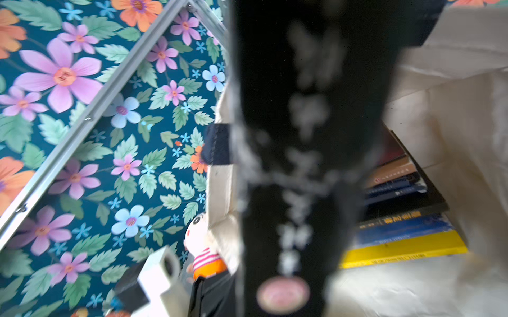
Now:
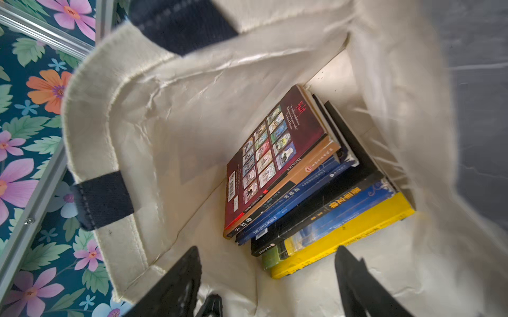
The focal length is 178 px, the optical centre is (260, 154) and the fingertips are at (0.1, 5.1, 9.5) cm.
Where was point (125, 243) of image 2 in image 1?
[221, 186]
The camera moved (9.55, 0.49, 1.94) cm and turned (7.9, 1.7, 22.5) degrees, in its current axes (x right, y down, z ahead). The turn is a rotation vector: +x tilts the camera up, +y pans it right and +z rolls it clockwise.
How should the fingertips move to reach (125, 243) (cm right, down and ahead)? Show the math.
In image 1: (221, 186)
Lens distortion: small
Corrected for the turn = (221, 186) rotated by (-7.9, -1.7, -22.5) degrees = (235, 226)
Disparity in x = 235 - 125 = 110 px
Pixels from centre = 235 - 260 = -25 px
Depth = (focal length * move right - pixels from centre * move ahead) / disparity = (178 * 9.55 - (-25) * 1.94) / 110 = (1699.9 - (-48.5)) / 110 = 1748.4 / 110 = 15.9 cm
Right of the camera: about -12.2 cm
Down from the camera: about 7.4 cm
From the fingertips = (right, down, depth) - fingertips = (-12.2, 7.4, 15.9) - (0.1, 5.1, 9.5) = (-12.3, 2.3, 6.4) cm
Between the fingers? no
